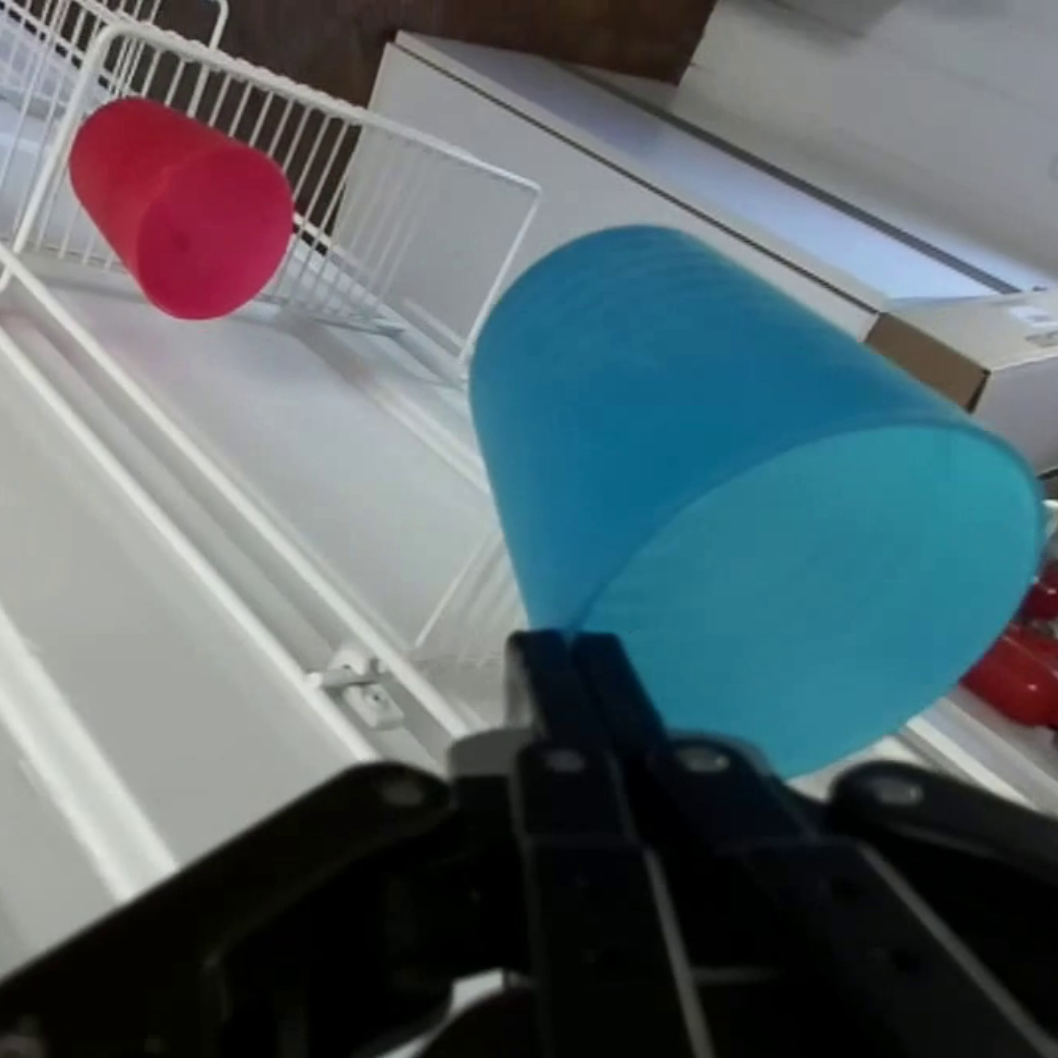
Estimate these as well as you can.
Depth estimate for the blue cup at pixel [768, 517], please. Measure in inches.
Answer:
6.0
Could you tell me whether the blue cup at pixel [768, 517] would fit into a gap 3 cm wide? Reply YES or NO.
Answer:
NO
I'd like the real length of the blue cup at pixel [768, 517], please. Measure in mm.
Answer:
94
